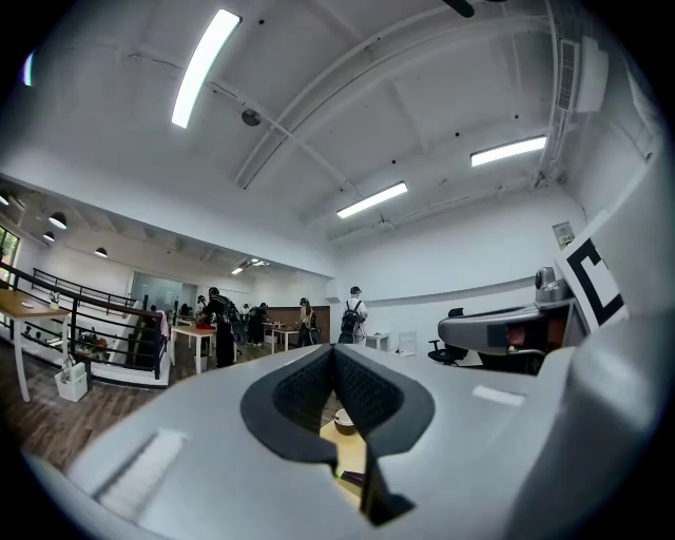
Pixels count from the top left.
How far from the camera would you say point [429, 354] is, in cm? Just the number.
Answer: 241.2
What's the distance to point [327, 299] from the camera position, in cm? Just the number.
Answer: 461.0
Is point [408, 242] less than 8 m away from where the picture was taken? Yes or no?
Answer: yes
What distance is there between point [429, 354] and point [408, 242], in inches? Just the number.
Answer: 96.7
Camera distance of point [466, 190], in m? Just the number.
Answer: 2.528
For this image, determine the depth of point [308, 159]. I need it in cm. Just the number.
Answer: 244.2
